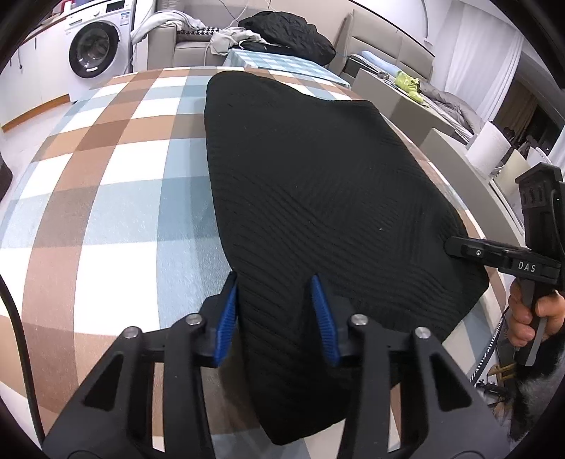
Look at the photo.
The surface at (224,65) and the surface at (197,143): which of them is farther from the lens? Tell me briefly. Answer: The surface at (224,65) is further.
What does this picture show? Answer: A piece of black fabric is spread over a checked tablecloth, with black gripper fingers in front and a hand holding a black device at the right.
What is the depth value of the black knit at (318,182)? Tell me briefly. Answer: It's about 19.5 centimeters away.
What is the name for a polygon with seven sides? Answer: A heptagon
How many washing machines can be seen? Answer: One
